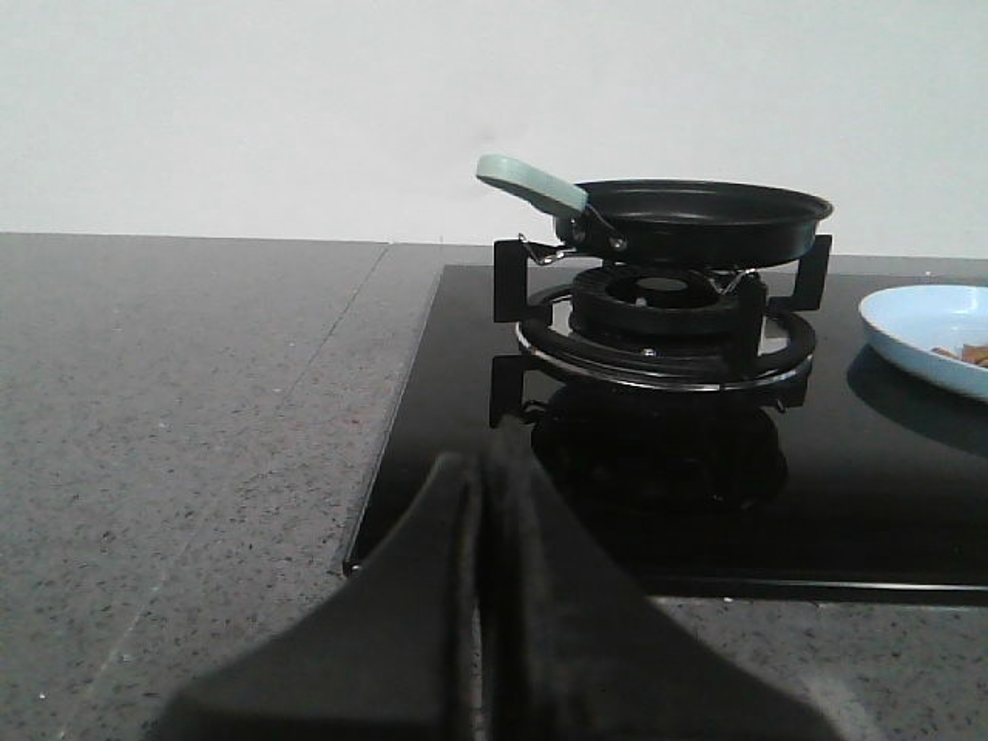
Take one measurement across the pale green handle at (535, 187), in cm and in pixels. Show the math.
True size ≈ 5.9 cm
Endpoints: (479, 162), (586, 211)
Size in pixels = √((586 − 479)² + (211 − 162)²) = 118 px
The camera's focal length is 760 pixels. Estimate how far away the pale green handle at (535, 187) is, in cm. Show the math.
Distance = focal length × true size ÷ size in pixels = 760 × 5.9 ÷ 118 = 38.0 cm
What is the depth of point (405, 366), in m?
0.436
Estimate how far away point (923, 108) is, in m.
0.686
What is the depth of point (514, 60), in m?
0.677
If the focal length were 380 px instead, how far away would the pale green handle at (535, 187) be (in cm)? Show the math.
Distance = focal length × true size ÷ size in pixels = 380 × 5.9 ÷ 118 = 19.0 cm
